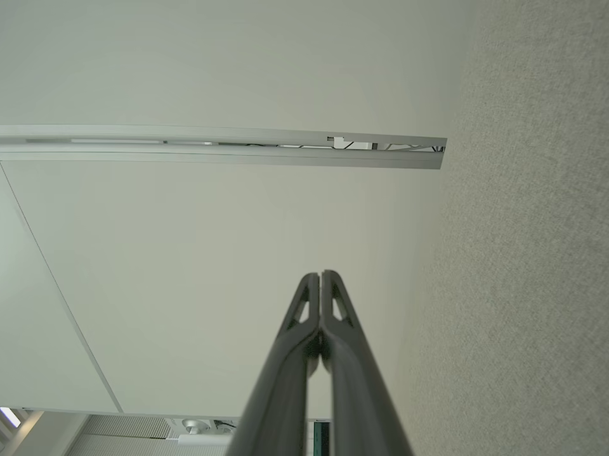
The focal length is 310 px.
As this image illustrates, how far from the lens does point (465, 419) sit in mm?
231

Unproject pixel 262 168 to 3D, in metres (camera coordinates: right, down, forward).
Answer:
(-0.091, -0.129, 0.694)

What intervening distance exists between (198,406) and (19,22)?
108.3cm

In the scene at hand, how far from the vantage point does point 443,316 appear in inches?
11.50

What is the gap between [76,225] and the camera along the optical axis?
0.772 m

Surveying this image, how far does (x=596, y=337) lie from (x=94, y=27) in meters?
0.825

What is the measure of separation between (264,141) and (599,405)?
0.646 metres

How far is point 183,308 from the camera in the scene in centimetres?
85.0

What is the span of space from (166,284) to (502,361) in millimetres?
802

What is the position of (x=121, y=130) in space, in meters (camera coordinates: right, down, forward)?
(-0.384, -0.204, 0.683)

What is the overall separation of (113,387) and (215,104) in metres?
0.945

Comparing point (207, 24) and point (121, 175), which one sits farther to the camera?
point (121, 175)

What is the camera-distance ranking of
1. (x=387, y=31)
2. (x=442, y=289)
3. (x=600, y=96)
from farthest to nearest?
(x=387, y=31)
(x=442, y=289)
(x=600, y=96)

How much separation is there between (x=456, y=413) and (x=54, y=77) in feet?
2.876

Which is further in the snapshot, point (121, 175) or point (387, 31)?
point (121, 175)

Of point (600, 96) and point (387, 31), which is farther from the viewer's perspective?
point (387, 31)

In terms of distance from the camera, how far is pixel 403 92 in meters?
0.618

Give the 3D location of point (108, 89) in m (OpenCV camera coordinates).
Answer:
(-0.391, -0.275, 0.652)

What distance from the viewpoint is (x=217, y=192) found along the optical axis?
0.719 meters

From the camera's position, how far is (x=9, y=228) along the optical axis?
785mm

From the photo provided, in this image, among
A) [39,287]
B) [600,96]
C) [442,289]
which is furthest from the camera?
[39,287]

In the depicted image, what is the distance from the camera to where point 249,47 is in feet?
1.990

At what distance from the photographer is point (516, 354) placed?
18.3 cm
